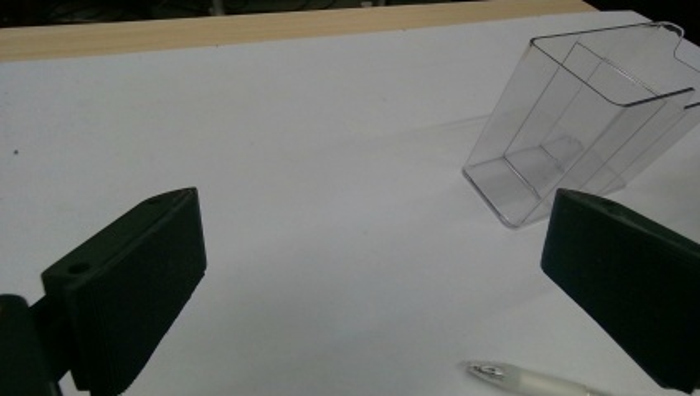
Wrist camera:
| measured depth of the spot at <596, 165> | 21 cm |
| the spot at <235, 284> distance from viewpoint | 19 cm |
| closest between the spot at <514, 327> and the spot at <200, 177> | The spot at <514, 327> |
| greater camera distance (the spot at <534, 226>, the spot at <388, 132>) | The spot at <388, 132> |
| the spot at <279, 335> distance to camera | 18 cm |
